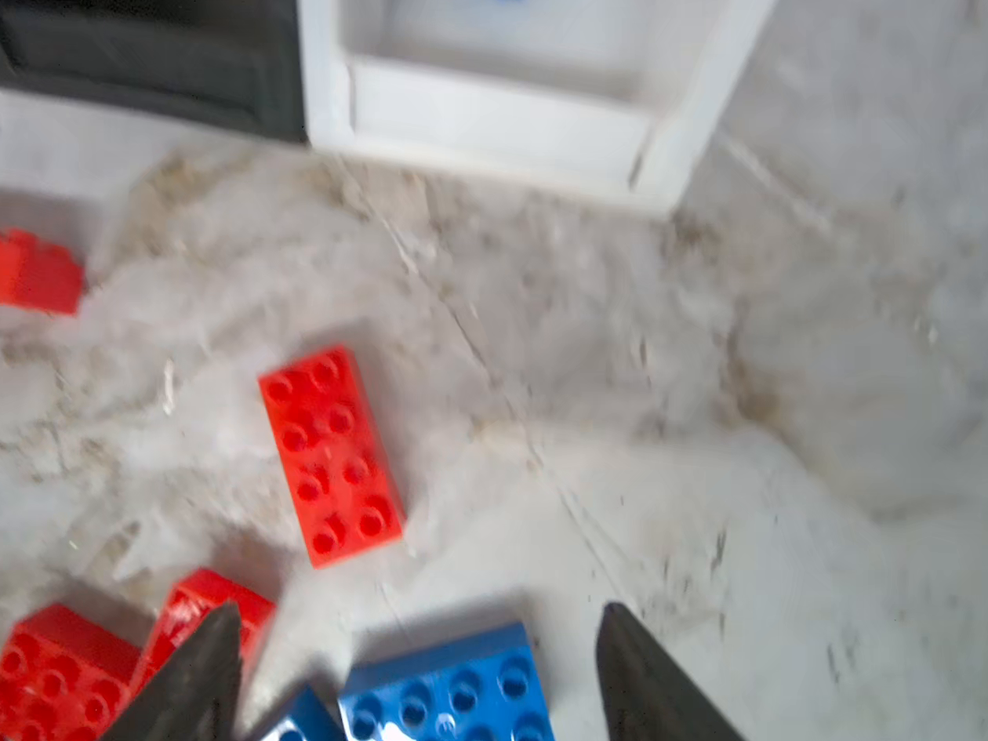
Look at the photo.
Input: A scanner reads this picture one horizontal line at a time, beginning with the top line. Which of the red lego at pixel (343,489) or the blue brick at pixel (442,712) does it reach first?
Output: the red lego
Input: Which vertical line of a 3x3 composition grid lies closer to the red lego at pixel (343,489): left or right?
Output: left
